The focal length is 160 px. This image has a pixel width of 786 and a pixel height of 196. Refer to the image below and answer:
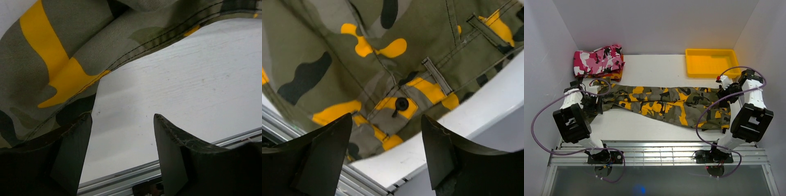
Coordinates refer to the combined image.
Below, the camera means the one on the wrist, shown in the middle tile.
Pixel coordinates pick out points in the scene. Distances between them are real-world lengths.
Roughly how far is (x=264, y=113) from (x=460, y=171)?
1.111 feet

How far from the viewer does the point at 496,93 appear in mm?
232

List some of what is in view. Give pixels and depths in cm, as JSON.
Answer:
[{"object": "black button", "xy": [401, 104], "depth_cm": 20.6}]

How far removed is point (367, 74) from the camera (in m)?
0.206

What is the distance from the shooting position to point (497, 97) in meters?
0.235

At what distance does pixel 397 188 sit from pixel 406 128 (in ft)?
0.698

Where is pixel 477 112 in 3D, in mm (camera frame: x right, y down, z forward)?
(132, 19, 249)

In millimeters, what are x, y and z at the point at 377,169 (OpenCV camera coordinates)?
(-31, 141, 324)

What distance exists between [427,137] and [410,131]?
90mm

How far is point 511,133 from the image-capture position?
24.8cm

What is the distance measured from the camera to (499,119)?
0.827 feet

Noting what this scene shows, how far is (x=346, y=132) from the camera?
0.430ft

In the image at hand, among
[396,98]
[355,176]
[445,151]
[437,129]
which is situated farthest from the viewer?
[355,176]

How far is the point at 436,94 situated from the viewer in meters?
0.200

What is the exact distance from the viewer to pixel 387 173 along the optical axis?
1.071 ft

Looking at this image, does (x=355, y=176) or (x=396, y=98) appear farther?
(x=355, y=176)

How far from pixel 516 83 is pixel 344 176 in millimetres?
355

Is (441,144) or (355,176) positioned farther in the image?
(355,176)
